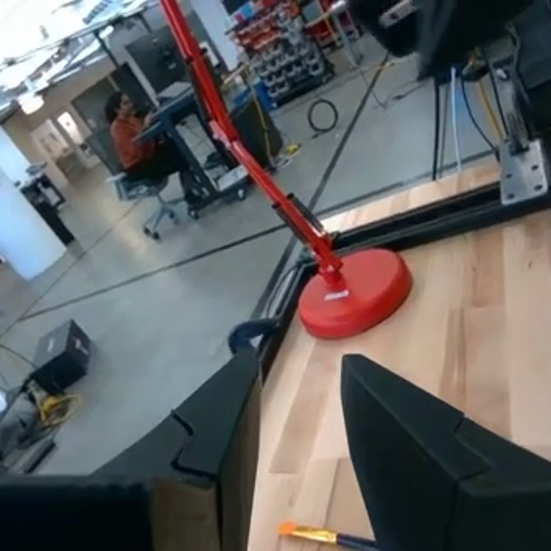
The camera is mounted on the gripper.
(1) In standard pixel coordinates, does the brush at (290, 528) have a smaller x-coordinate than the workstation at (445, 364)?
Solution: yes
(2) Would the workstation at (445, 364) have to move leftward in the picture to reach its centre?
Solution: yes
